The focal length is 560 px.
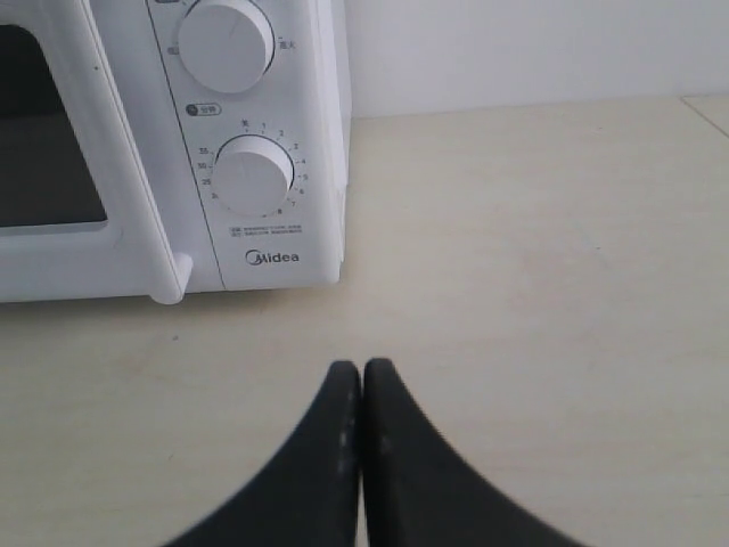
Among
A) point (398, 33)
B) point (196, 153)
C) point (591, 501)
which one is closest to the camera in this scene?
point (591, 501)

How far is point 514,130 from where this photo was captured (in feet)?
2.017

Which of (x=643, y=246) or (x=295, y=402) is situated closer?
(x=295, y=402)

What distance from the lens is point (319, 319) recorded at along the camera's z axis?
1.264 feet

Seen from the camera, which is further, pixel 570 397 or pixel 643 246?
pixel 643 246

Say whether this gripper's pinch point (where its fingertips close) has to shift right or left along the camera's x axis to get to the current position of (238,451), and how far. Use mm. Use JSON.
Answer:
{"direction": "left", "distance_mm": 66}

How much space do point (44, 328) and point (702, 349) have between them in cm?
42.8

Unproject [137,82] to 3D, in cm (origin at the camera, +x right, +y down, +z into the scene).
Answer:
(-11.9, -8.9, 30.1)

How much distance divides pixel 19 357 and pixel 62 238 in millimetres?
91

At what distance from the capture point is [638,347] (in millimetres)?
343

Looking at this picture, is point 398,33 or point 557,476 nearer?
point 557,476

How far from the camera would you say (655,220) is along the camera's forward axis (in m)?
0.454

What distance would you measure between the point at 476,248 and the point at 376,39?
295 mm

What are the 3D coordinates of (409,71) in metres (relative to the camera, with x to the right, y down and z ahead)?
(0.053, -0.201, 0.634)

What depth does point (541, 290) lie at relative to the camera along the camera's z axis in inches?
15.50

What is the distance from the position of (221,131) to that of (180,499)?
0.194 meters

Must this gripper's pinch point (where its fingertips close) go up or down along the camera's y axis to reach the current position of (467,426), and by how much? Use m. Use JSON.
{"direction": "down", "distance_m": 0.064}

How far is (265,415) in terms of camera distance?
0.321 meters

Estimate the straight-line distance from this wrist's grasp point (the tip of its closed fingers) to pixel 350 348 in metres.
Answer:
0.243

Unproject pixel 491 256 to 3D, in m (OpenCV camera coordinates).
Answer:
(0.099, 0.006, 0.431)

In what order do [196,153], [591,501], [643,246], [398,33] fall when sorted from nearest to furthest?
1. [591,501]
2. [196,153]
3. [643,246]
4. [398,33]

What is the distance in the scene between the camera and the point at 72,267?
363 millimetres

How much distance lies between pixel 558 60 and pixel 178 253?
1.561ft

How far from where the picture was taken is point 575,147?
571 millimetres

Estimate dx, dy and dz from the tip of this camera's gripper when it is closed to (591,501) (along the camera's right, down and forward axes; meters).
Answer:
(0.108, 0.086, 0.145)

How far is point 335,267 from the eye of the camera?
15.18 inches

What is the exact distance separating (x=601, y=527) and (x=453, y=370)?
0.112 metres
